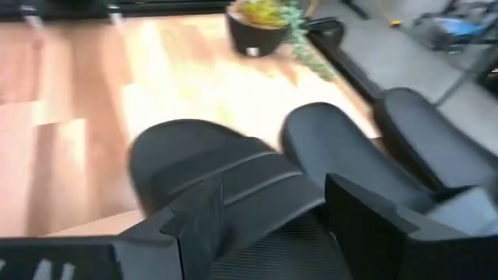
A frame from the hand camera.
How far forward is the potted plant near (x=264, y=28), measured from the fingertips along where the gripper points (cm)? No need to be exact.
Close to 29 centimetres.
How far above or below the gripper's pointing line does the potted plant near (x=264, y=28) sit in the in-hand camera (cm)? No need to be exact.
Looks like 8 centimetres up.
